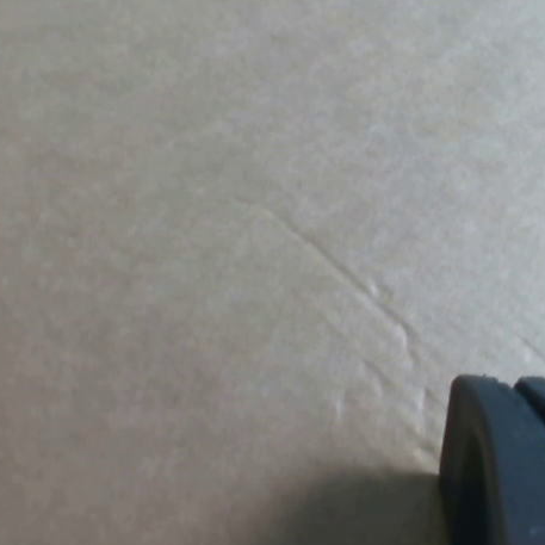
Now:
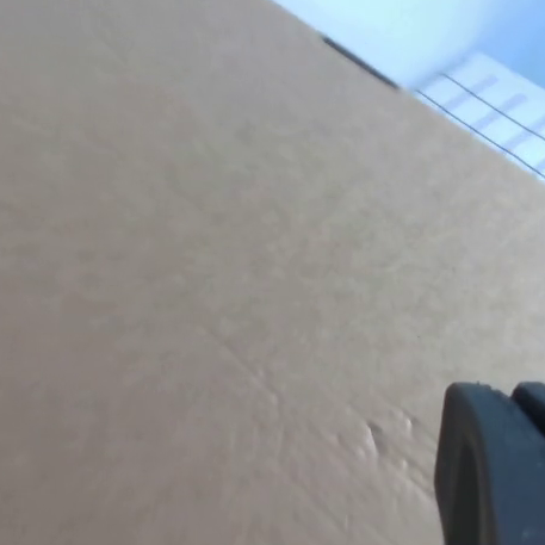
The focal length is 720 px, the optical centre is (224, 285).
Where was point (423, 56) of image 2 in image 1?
out of view
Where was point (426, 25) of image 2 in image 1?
out of view
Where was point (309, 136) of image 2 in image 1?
out of view
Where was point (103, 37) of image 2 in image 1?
out of view
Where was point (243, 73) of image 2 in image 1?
out of view
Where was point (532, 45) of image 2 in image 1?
out of view
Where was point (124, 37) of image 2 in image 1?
out of view
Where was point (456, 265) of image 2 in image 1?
out of view
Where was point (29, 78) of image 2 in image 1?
out of view
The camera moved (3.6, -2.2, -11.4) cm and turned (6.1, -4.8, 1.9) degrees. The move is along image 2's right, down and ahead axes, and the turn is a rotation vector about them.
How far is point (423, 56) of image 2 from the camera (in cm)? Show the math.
Match in image 1: out of view, so can't triangulate
Depth by eye ≈ 91.2 cm
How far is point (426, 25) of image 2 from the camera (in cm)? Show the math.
Match in image 1: out of view, so can't triangulate
Depth by eye ≈ 87.8 cm
